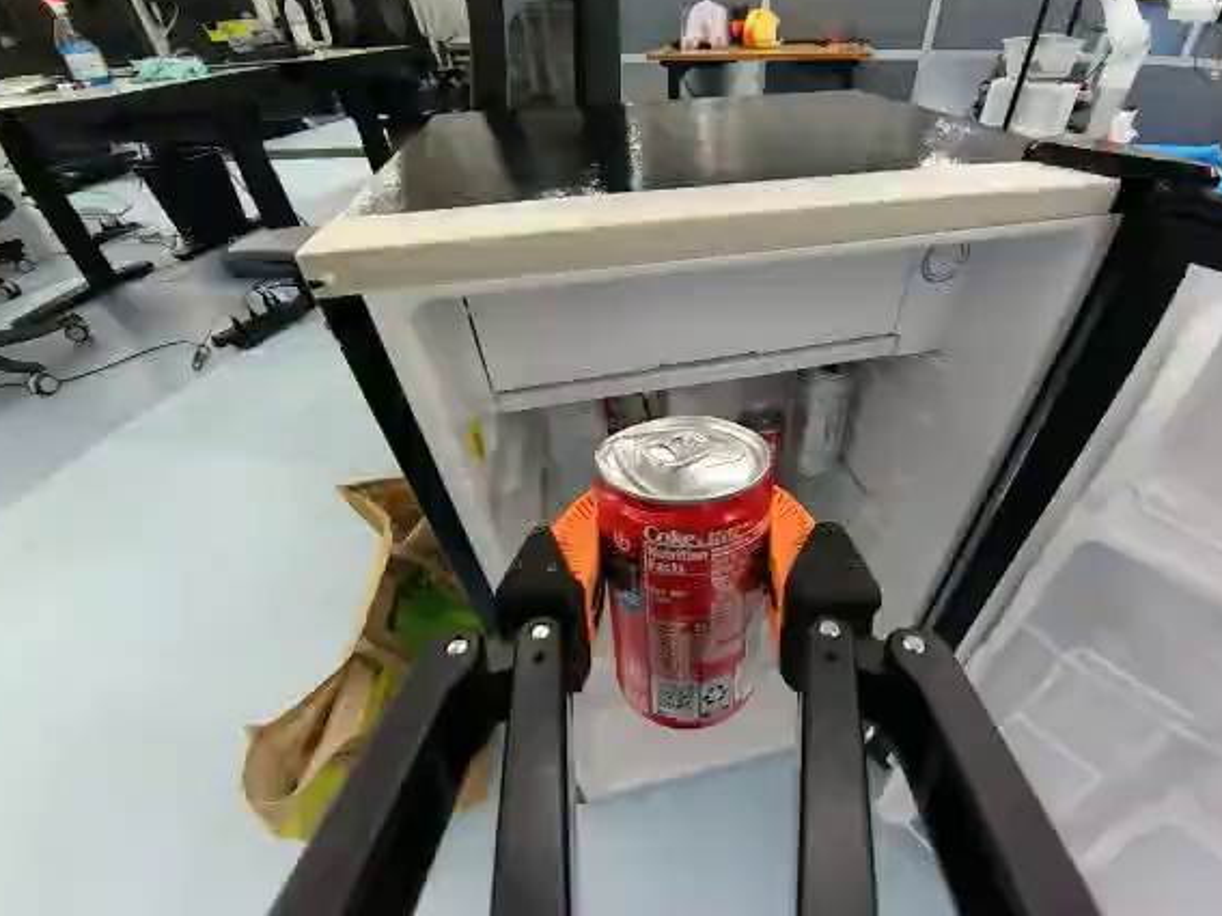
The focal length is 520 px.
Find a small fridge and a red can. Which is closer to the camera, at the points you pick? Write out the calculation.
Small fridge: pixel (1082, 479), depth ≈ 34.8 cm
Red can: pixel (686, 483), depth ≈ 15.5 cm
Comparison: 15.5 < 34.8
Closer: red can
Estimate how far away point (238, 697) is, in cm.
86.8
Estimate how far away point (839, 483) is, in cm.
64.4
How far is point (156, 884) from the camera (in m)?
0.66
